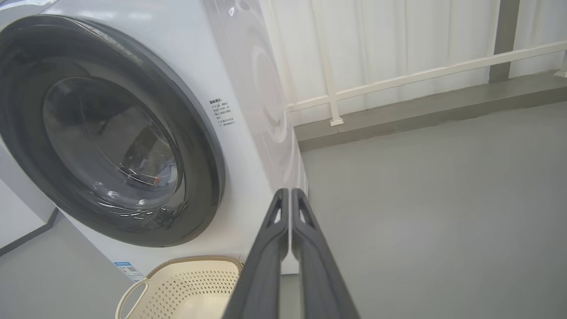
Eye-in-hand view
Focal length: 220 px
1. What distance separates the surface at (231,122) from the camera?
Approx. 35.4 cm
2. nearer the camera? the surface at (371,58) or the surface at (108,189)
The surface at (108,189)
3. Let me know whether the surface at (493,131) is farther from the camera than 40 cm. (Y/N)
Y
4. What depth would a depth sensor at the camera report for the surface at (177,278)?
Approx. 56.4 cm
5. Compare the depth of the surface at (43,281) and the surface at (243,108); which is closer to the camera?
The surface at (243,108)
